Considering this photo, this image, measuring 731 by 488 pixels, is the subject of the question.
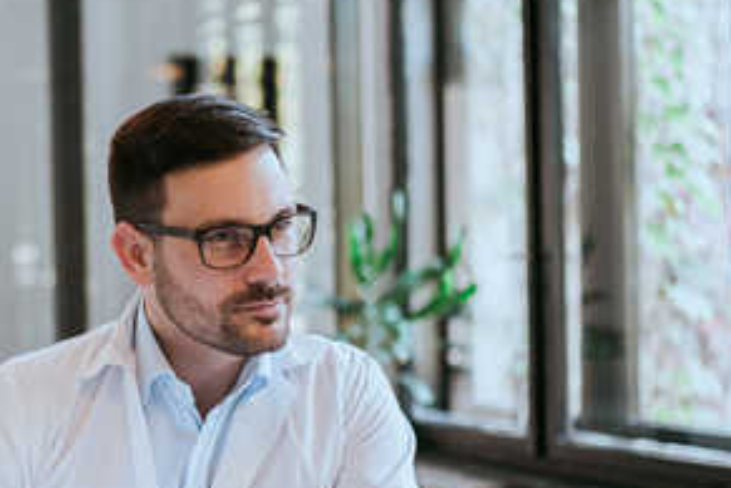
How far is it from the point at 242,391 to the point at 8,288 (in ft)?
8.06

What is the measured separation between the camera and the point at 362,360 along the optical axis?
6.65ft

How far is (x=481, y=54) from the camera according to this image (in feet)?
13.8

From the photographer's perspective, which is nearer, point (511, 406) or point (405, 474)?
point (405, 474)

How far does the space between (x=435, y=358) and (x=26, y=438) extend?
2.66 meters

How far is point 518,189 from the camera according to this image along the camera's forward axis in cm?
403

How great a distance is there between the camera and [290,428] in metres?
1.90

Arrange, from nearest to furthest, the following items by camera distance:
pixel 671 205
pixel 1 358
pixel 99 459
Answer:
pixel 99 459
pixel 671 205
pixel 1 358

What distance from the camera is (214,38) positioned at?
4471mm

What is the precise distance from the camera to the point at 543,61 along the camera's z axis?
3786 mm

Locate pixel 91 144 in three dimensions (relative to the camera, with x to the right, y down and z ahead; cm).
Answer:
(-81, -30, 428)

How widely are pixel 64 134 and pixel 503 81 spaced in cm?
127

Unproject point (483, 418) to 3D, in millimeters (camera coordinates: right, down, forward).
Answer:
(330, 496, 4177)

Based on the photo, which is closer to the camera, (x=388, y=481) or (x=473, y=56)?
(x=388, y=481)

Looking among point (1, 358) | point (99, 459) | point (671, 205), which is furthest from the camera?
point (1, 358)

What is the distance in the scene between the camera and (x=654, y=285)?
3.53m

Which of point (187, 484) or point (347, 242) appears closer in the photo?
point (187, 484)

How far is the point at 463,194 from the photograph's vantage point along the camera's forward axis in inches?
168

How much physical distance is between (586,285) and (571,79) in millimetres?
520

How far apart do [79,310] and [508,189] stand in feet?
4.19

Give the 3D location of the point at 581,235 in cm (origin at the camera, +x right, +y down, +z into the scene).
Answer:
(53, -2, 374)

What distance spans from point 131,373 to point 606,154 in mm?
2058

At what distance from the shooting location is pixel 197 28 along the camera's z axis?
4450mm
